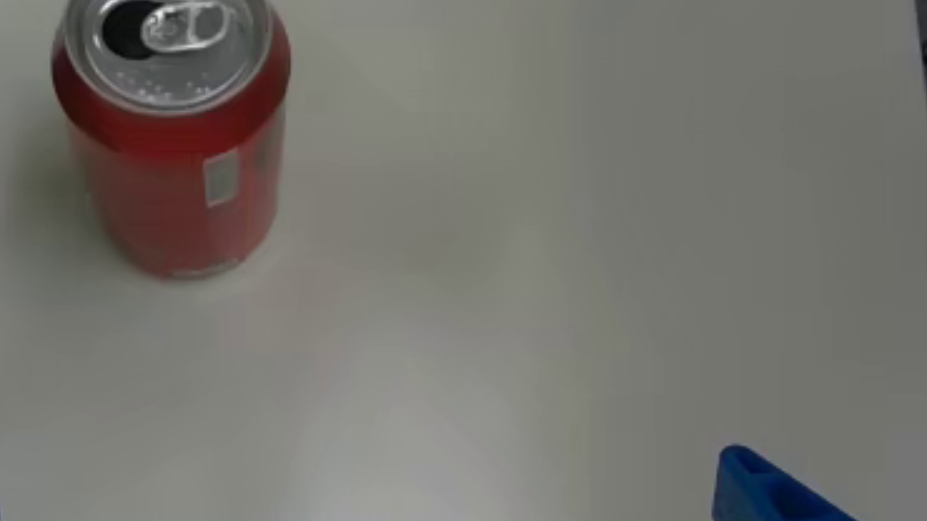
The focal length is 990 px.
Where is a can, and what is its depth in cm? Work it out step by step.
Position in the image: (171, 96)
Endpoints: (63, 110), (281, 110)
Span in pixels = 281 - 63 = 218 px
Actual span ≈ 5.9 cm
Distance from the camera = focal length × actual span / span in pixels = 990 × 5.9 / 218 = 26.8 cm
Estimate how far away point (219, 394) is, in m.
0.350
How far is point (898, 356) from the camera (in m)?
0.388
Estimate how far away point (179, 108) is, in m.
0.258
